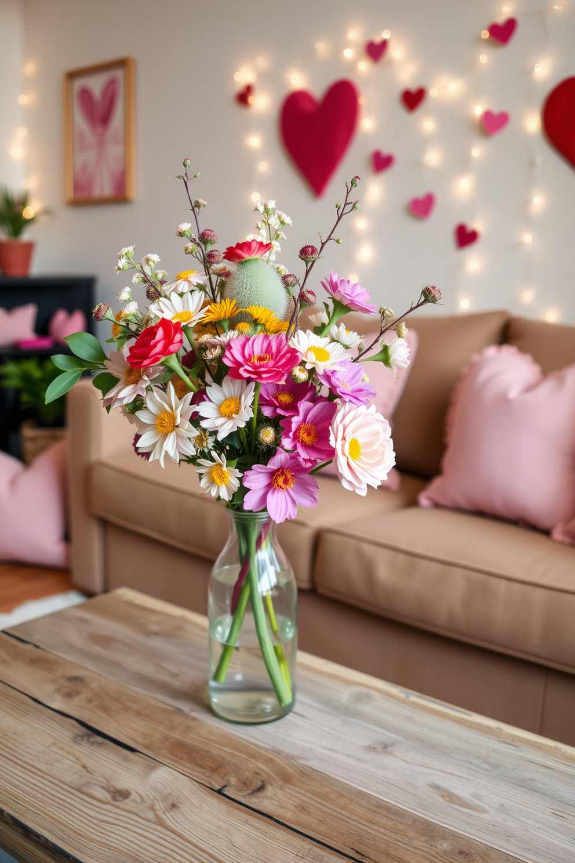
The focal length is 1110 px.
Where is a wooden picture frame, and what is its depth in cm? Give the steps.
Location: (100, 133)
Edge pixels: (98, 202), (102, 64)
Size in the image = √((102 - 98)² + (202 - 64)²) = 138 px
Real size ≈ 41.1 cm
Depth = focal length × real size / size in the image = 1110 × 41.1 / 138 = 330.6 cm
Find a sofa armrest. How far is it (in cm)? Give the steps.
Location: (82, 454)
Edge pixels: (85, 590), (90, 381)
Size in the image = √((90 - 85)² + (590 - 381)²) = 209 px
Real size ≈ 45.8 cm
Depth = focal length × real size / size in the image = 1110 × 45.8 / 209 = 243.2 cm
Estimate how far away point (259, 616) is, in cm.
148.7
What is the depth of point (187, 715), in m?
1.525
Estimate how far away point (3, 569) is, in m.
2.618
